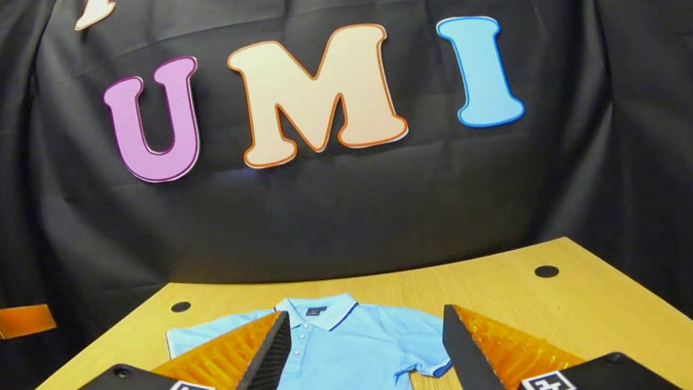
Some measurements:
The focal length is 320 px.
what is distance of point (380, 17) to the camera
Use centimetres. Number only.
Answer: 43.0
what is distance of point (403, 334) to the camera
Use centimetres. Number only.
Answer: 35.0
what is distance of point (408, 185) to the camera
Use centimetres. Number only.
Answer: 54.8
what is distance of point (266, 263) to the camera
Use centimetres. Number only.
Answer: 61.5
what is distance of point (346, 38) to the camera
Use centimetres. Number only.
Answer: 44.1
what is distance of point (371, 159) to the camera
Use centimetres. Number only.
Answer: 52.9
